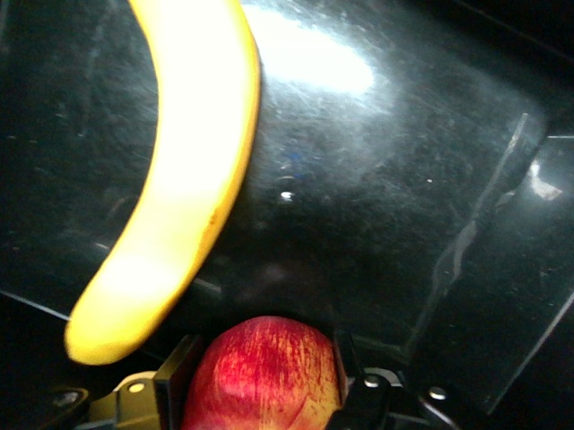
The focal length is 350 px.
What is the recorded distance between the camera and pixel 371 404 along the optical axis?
10.1cm

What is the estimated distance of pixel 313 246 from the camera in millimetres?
171

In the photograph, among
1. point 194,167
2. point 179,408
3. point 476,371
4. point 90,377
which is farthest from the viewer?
point 476,371

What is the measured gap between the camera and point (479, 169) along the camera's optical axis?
0.523 feet

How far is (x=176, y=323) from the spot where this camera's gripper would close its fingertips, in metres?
0.054

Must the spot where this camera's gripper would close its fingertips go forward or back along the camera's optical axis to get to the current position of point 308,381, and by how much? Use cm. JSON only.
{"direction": "back", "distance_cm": 4.8}

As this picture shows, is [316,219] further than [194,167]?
Yes

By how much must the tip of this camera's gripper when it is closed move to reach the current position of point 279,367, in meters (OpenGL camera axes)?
(0.007, 0.011, 0.045)

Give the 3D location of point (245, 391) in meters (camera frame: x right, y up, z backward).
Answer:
(-0.014, -0.056, -0.112)

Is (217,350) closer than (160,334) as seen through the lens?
Yes

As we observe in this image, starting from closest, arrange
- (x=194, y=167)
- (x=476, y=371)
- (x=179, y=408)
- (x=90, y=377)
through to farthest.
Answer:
(x=179, y=408)
(x=194, y=167)
(x=90, y=377)
(x=476, y=371)

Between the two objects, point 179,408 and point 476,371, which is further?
point 476,371

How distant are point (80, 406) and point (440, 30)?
189mm

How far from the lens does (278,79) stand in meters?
0.154

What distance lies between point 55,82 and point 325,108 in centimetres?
12.5

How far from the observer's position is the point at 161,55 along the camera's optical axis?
12.2 centimetres

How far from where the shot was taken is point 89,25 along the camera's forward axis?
152 mm

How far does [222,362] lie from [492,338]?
141 millimetres

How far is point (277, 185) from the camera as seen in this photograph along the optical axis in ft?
0.541

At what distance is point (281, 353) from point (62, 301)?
0.441 feet

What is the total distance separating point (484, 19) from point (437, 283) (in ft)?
0.394

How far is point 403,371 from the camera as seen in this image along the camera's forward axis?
0.186 m

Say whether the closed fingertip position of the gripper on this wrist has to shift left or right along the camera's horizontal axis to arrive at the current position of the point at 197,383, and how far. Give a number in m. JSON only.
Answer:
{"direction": "left", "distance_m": 0.021}

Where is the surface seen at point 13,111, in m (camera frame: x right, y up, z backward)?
(-0.130, 0.051, -0.163)

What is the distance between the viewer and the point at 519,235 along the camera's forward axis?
166mm

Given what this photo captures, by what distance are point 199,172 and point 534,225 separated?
6.12 inches

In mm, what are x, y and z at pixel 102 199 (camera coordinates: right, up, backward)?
(-93, 10, -171)
